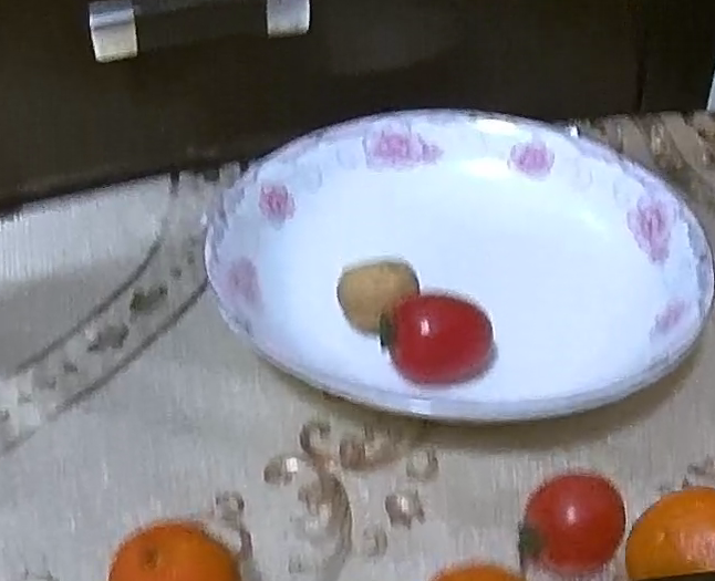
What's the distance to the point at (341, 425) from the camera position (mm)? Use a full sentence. The point at (341, 425) is at a depth of 264 mm.
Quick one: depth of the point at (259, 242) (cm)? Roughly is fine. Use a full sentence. From the lens, the point at (259, 242) is about 31 cm away.
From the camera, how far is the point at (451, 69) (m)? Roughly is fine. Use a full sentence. Measured from the camera, the point at (451, 69) is 0.38 m away.
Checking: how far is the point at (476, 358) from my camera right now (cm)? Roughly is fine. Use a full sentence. The depth of the point at (476, 358) is 26 cm.
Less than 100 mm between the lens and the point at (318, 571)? no
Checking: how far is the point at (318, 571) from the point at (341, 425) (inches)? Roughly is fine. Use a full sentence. In the real scene, the point at (318, 571) and the point at (341, 425) are separated by 2 in, point to point.
